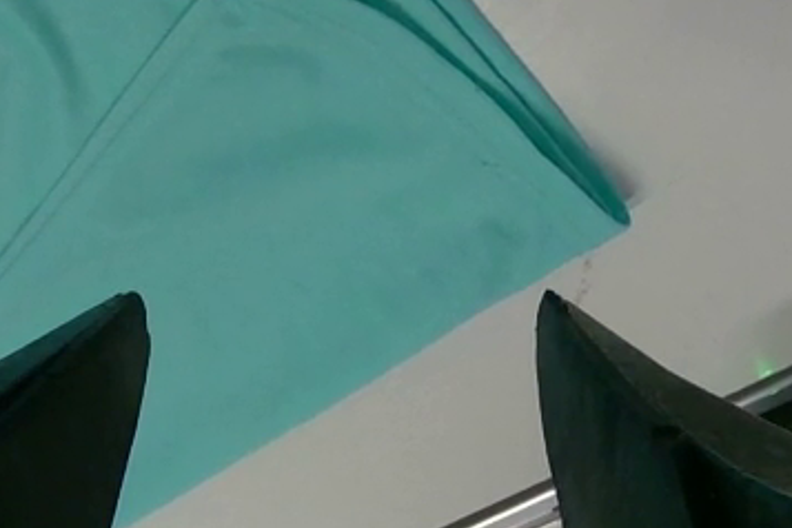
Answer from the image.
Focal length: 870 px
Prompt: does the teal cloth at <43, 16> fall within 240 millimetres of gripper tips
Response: yes

